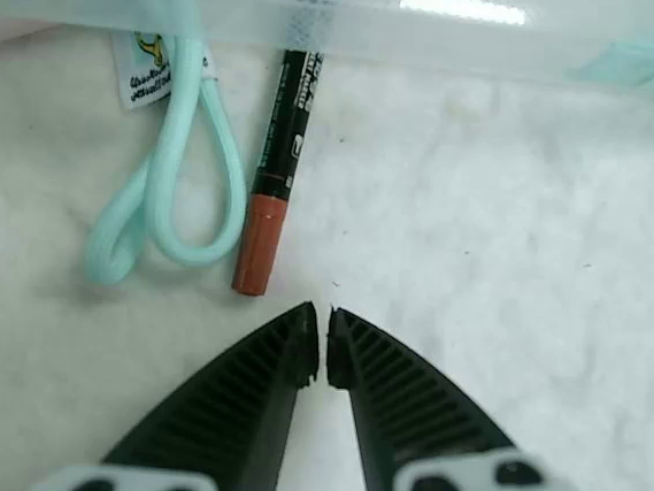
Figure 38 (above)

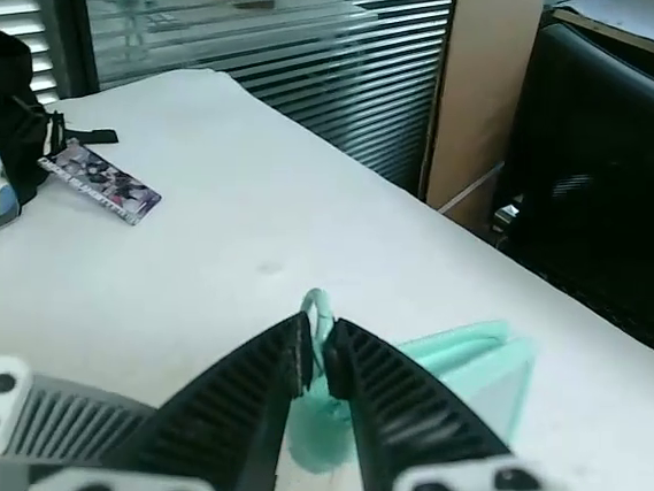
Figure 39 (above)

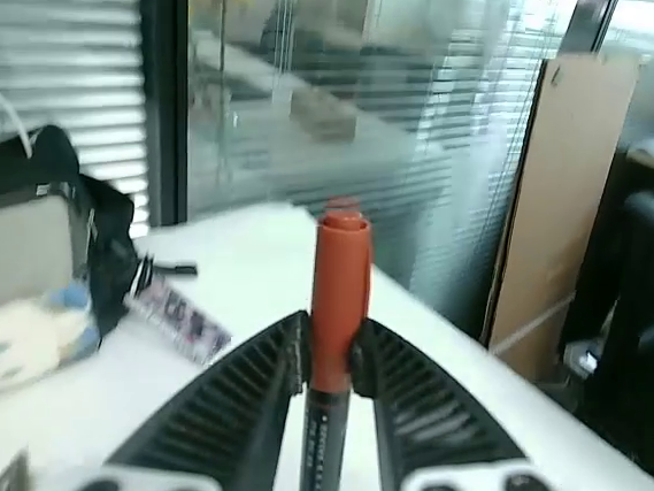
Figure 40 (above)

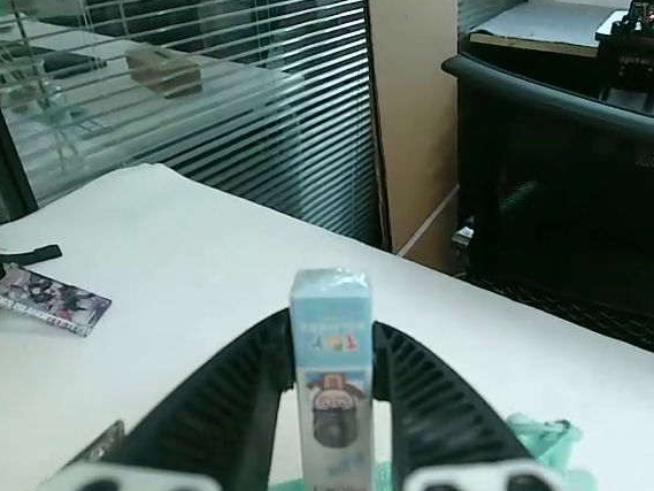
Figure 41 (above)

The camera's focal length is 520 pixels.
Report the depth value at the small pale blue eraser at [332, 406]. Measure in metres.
0.130

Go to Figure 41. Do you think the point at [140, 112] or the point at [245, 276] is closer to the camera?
point at [245, 276]

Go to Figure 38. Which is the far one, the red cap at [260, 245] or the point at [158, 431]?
red cap at [260, 245]

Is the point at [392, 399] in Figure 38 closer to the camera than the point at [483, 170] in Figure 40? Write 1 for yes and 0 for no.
1

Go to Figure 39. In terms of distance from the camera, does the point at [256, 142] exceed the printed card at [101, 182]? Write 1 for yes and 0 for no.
1

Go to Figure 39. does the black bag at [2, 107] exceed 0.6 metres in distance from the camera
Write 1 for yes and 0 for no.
0

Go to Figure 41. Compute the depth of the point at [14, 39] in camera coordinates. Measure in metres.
0.699

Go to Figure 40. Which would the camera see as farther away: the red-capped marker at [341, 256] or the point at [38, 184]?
point at [38, 184]

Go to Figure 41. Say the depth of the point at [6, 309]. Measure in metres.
0.498

